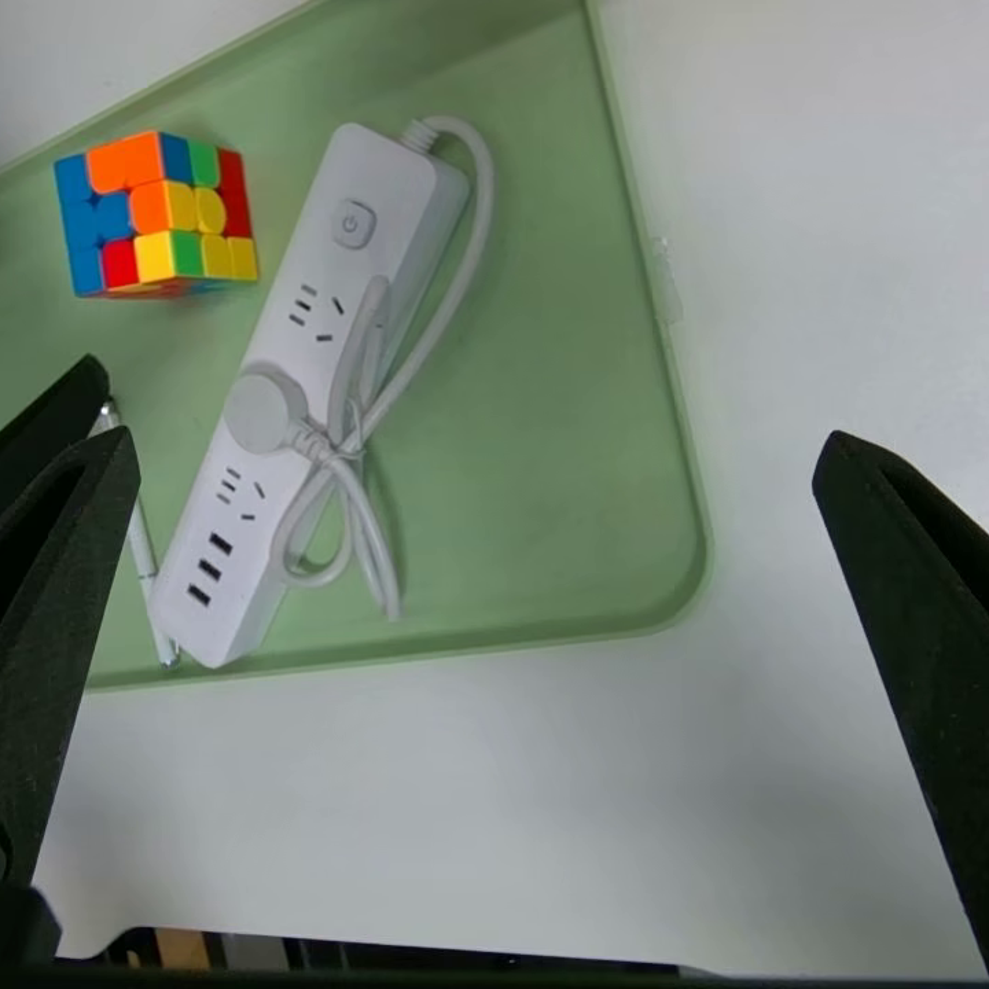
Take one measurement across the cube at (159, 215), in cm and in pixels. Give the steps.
Actual size ≈ 7.8 cm
Edge pixels: (63, 231), (248, 201)
Apparent size = √((248 - 63)² + (231 - 201)²) = 187 px
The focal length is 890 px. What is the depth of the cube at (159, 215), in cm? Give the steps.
Distance = focal length × actual size / apparent size = 890 × 7.8 / 187 = 37.1 cm
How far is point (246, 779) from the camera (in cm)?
44.8
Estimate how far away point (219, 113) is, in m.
0.393
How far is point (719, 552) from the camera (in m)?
0.328
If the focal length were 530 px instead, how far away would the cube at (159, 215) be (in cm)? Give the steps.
Distance = focal length × actual size / apparent size = 530 × 7.8 / 187 = 22.1 cm
